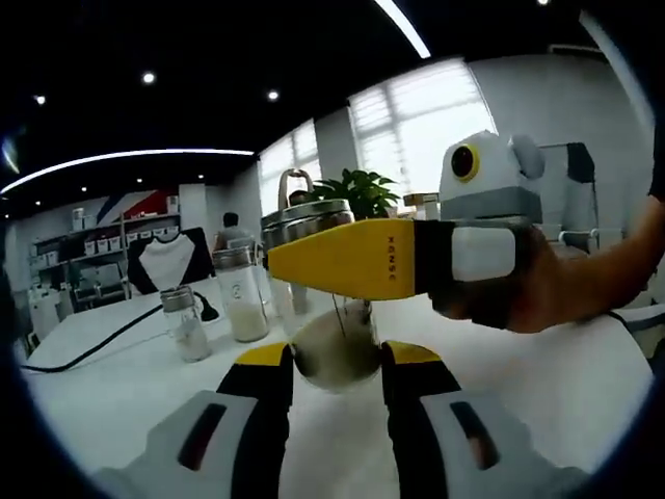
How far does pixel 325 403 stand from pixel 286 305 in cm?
10.3

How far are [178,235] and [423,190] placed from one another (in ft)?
7.44

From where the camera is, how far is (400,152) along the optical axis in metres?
2.29

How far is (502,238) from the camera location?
2.71 inches

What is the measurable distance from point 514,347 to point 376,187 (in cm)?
75.9

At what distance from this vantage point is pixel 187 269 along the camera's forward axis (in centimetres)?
82.6

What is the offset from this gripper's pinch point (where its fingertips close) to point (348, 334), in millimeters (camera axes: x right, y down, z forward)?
(6, -15, -40)

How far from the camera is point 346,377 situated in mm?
85

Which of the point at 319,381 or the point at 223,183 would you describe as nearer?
the point at 319,381

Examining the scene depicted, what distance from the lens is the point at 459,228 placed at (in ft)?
0.23

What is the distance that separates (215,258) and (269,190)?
13.322 feet

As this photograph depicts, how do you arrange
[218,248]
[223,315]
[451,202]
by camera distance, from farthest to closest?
[218,248] → [223,315] → [451,202]

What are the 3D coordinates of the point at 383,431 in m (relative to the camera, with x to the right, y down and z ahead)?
(0.028, 0.114, 0.098)

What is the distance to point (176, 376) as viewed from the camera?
15.6 cm

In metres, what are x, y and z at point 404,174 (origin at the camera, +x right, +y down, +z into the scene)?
(0.752, -0.843, 2.326)

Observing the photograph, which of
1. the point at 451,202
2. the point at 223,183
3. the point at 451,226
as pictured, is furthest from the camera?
the point at 223,183

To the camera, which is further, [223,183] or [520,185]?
[223,183]

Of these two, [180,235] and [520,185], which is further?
[180,235]

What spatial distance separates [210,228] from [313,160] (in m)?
3.00

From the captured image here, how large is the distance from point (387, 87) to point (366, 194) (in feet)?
7.64

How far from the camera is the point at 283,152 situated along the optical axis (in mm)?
3557

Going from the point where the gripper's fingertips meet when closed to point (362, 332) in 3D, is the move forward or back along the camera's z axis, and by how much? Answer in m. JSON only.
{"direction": "back", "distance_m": 0.037}

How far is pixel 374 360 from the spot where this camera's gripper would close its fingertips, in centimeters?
3.8

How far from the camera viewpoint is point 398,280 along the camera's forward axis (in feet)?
0.22

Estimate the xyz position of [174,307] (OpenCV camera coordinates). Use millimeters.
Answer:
(-184, 66, 186)

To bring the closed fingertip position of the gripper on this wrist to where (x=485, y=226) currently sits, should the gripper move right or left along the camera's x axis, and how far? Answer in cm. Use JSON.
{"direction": "right", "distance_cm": 5.9}

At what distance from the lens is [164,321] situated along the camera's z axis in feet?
1.06
